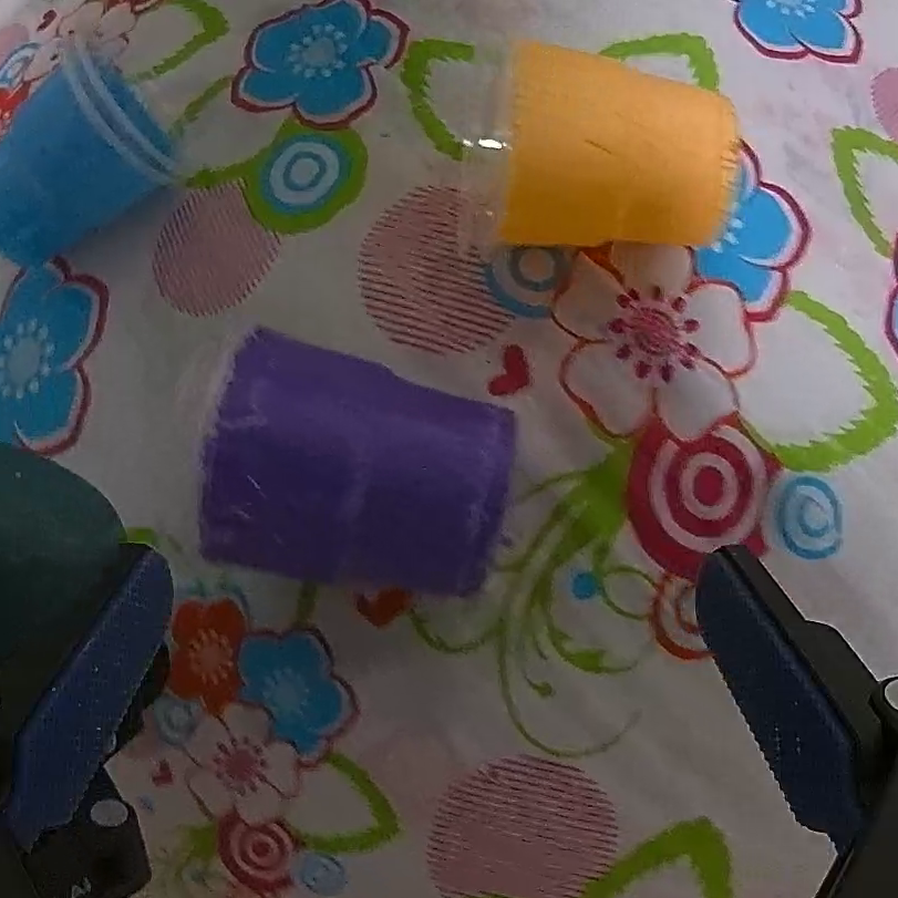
If the purple cup at pixel (355, 460) were mistakenly moved to exactly where the orange cup at pixel (616, 161) is, would it shift to the left or right? Right
Which would be the incorrect pick if the instruction was 'take the one on the right in this view', the blue cup at pixel (68, 166) or the purple cup at pixel (355, 460)? The blue cup
If the gripper were lined up over the blue cup at pixel (68, 166) but meant to reach the orange cup at pixel (616, 161), which way should it shift in the image, left or right? Right
In a top-to-bottom list of what's in the photo, would the blue cup at pixel (68, 166) be placed ahead of the purple cup at pixel (355, 460)? Yes
